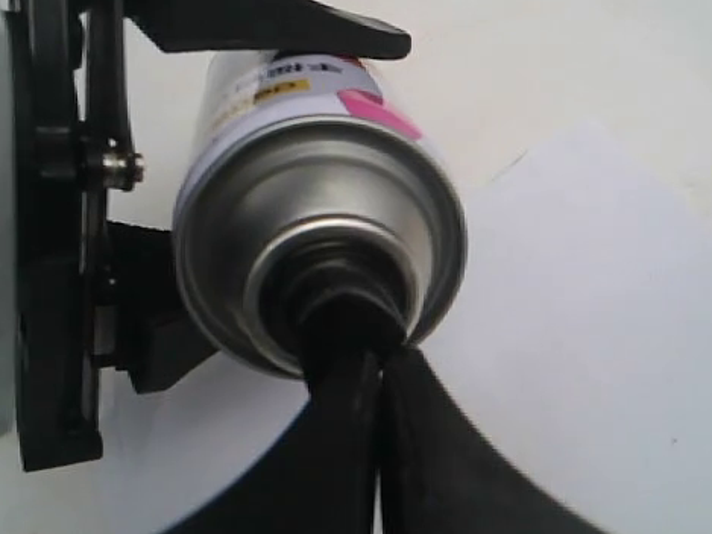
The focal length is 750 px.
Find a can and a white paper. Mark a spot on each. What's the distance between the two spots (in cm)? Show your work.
Can: pixel (307, 160), depth ≈ 13.3 cm
White paper: pixel (618, 354), depth ≈ 23.2 cm
Difference across the image ≈ 10.1 cm
Depth difference = 23.2 - 13.3 = 9.9 cm
Distance = √(difference across the image² + depth difference²) = √(10.1² + 9.9²) = 14.1 cm
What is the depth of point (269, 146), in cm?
13.2
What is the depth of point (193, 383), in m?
0.272
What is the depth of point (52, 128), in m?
0.129
